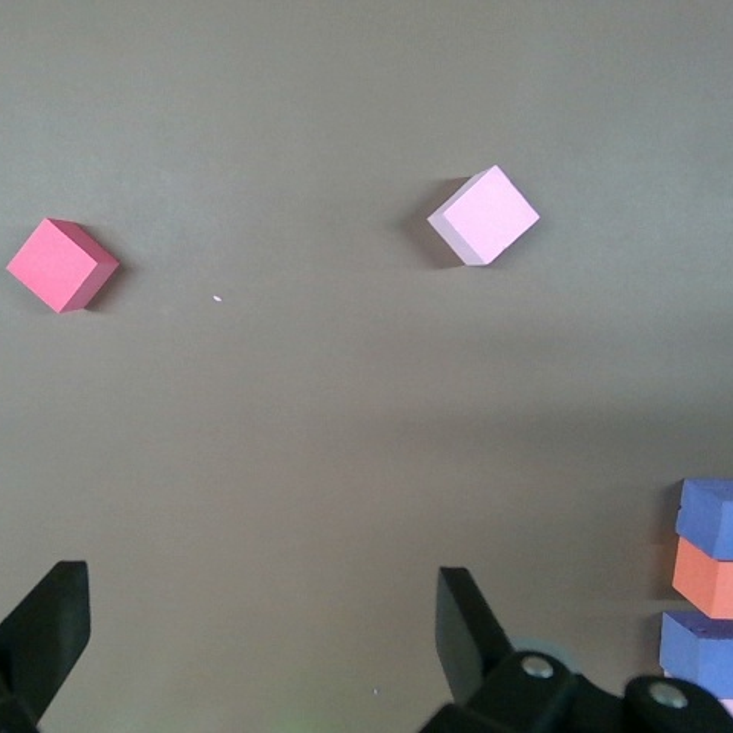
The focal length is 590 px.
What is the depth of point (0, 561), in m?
0.63
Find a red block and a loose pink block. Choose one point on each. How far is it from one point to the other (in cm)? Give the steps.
Red block: pixel (61, 264), depth ~ 52.1 cm
Loose pink block: pixel (484, 216), depth ~ 50.1 cm
Difference in the image plane ~ 36.9 cm
Depth difference = 52.1 - 50.1 = 2.0 cm
Distance = sqrt(difference in the image plane**2 + depth difference**2) = sqrt(36.9**2 + 2.0**2) = 37.0 cm
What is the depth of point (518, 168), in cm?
55.7
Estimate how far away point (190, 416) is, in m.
0.60
